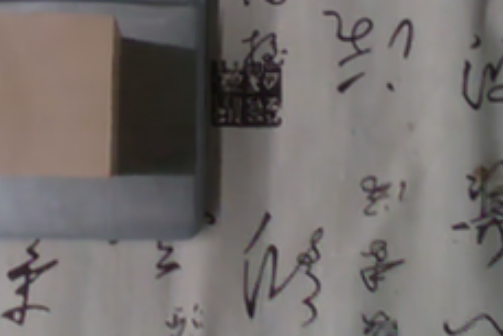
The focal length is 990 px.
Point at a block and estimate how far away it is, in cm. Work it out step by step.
Position in the image: (29, 62)
Opposite edges: (30, 173), (34, 13)
Size in the image = √((34 - 30)² + (173 - 13)²) = 160 px
Physical size ≈ 5.5 cm
Depth = focal length · physical size / size in the image = 990 · 5.5 / 160 = 34.0 cm
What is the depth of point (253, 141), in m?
0.41
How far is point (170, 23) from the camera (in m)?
0.40
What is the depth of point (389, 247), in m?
0.41
